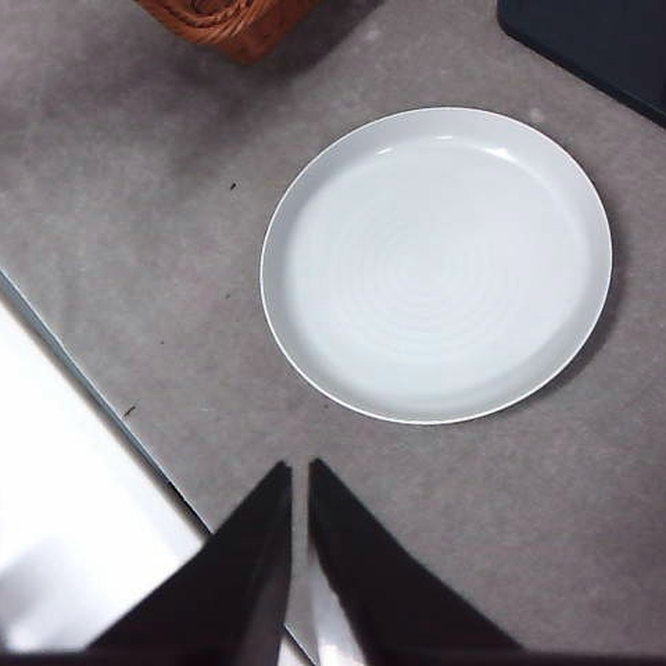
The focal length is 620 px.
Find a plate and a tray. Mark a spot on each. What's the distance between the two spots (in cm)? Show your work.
Plate: at (314, 182), depth ≈ 37.9 cm
Tray: at (619, 56), depth ≈ 35.8 cm
Difference across the image ≈ 18.6 cm
Depth difference = 37.9 − 35.8 = 2.1 cm
Distance = √(difference across the image² + depth difference²) = √(18.6² + 2.1²) = 18.7 cm
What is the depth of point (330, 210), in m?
0.38
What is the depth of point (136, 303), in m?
0.40
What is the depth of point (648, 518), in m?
0.29
